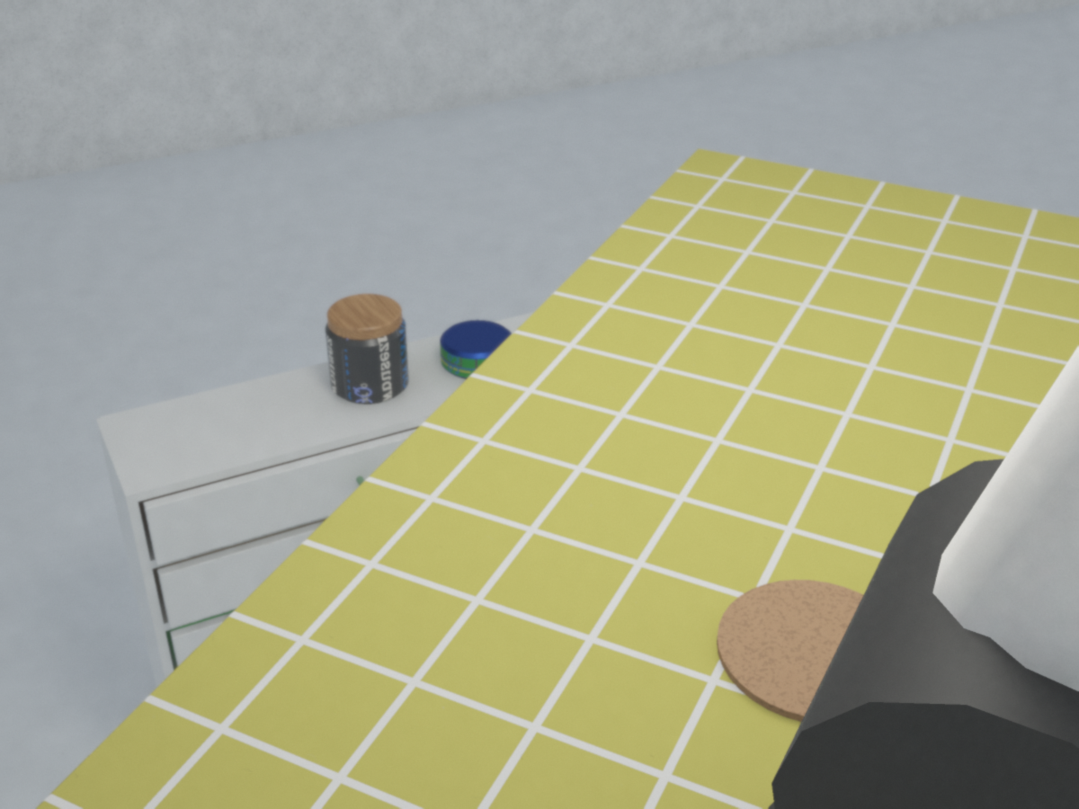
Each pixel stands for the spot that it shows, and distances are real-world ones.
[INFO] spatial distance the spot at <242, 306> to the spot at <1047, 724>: 2.3 m
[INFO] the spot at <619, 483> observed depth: 0.7 m
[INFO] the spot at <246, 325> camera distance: 2.4 m
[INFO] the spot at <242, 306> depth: 2.5 m
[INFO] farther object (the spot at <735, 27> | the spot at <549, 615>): the spot at <735, 27>
